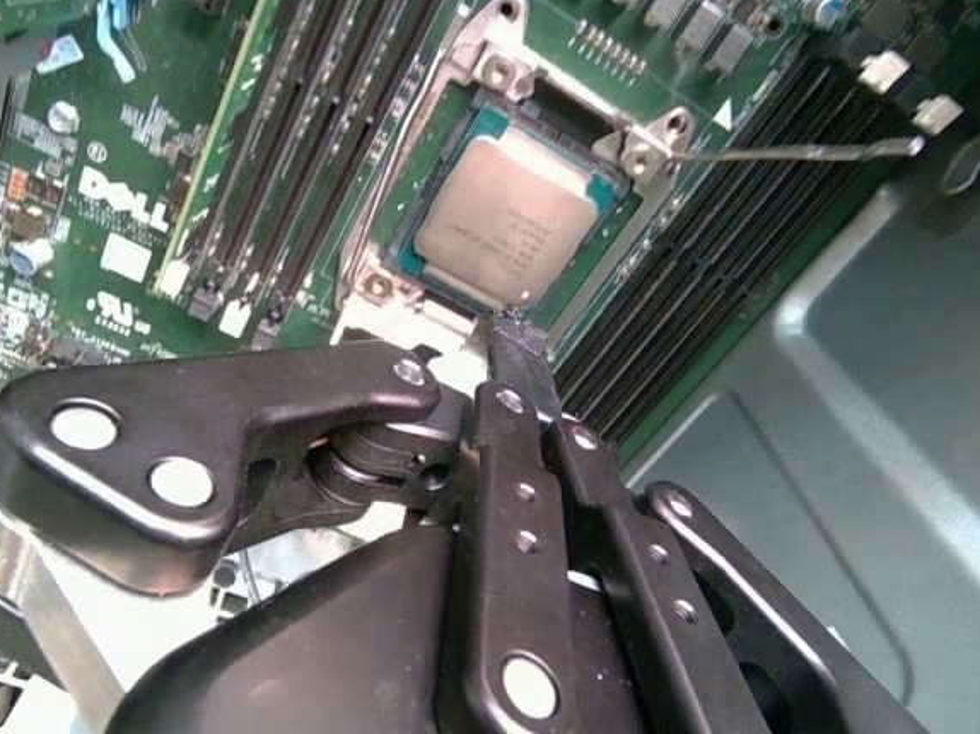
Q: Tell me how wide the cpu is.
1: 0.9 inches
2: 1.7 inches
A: 2
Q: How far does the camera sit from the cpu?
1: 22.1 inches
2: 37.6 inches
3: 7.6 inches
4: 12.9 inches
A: 3
